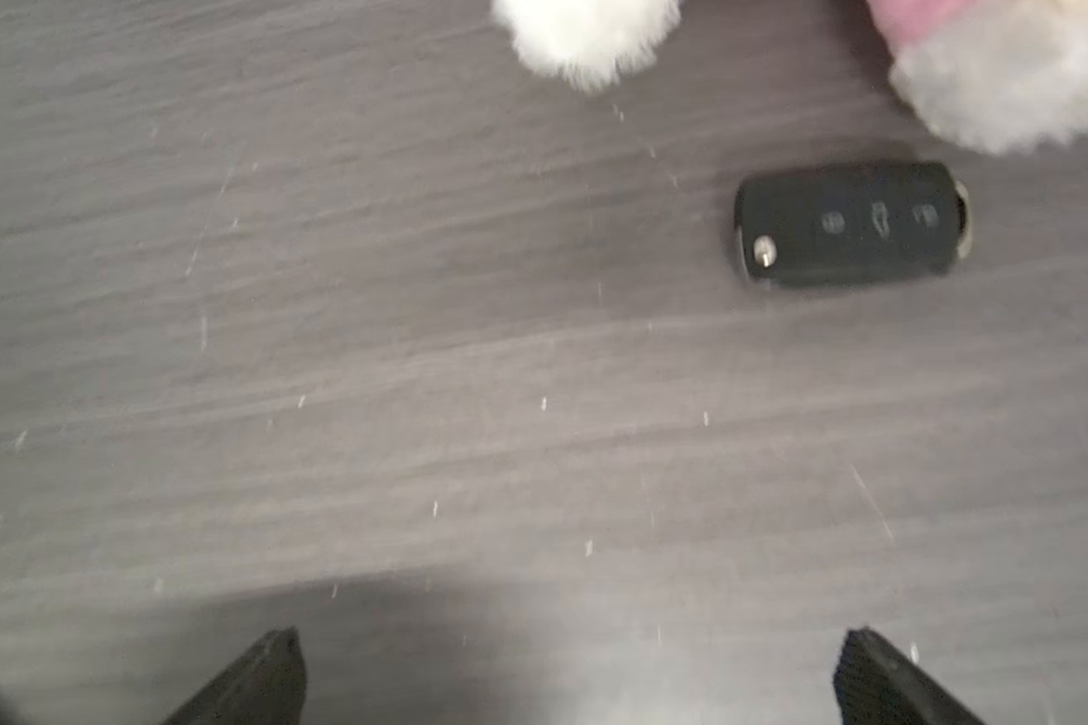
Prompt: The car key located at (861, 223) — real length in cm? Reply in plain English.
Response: The physical length of the car key located at (861, 223) comes to roughly 7.0 cm.

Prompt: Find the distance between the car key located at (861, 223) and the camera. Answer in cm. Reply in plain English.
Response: Along the camera's viewing axis, the car key located at (861, 223) is 17.0 cm out.

